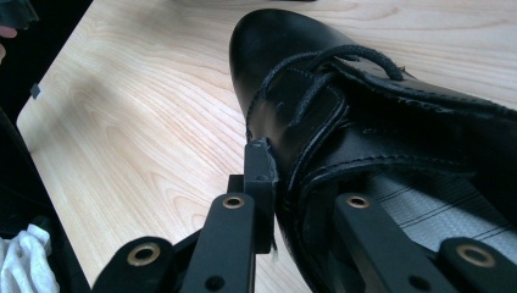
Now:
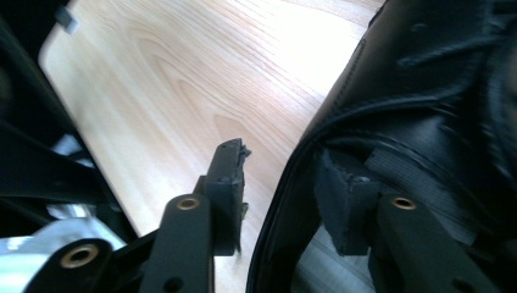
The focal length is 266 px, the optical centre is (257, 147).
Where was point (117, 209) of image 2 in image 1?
[50, 208]
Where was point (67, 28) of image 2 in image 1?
[35, 96]
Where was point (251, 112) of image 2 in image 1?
[123, 120]
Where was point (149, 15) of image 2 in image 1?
[81, 77]
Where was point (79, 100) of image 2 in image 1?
[35, 140]
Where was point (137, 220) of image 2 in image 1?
[56, 206]
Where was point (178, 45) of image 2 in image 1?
[93, 91]
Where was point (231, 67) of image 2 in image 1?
[117, 97]
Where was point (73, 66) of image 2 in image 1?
[34, 119]
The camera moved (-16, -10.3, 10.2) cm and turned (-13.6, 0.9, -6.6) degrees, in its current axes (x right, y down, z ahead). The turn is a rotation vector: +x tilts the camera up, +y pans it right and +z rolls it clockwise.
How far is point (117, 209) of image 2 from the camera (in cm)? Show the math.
Match in image 1: (50, 208)
Lens distortion: small
Without the rotation = (50, 208) rotated by (13.6, -0.9, 6.6) degrees = (44, 120)
Parallax in y = 120 - 209 = -89 px
Pixels from centre = 120 - 147 = -27 px
Depth = (focal length × move down - pixels from centre × move ahead) / parallax = (266 × (-10.3) - (-27) × 10.2) / (-89) = (-2739.8 - (-275.4)) / (-89) = -2464.4 / (-89) = 27.7 cm
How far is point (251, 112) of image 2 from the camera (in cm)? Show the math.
Match in image 1: (123, 120)
Lens distortion: small
Without the rotation = (123, 120) rotated by (13.6, -0.9, 6.6) degrees = (117, 36)
Parallax in x = 117 - 251 = -134 px
Pixels from centre = 117 - 257 = -140 px
Depth = (focal length × move right - pixels from centre × move ahead) / parallax = (266 × (-16) - (-140) × 10.2) / (-134) = (-4256 - (-1428)) / (-134) = -2828 / (-134) = 21.1 cm
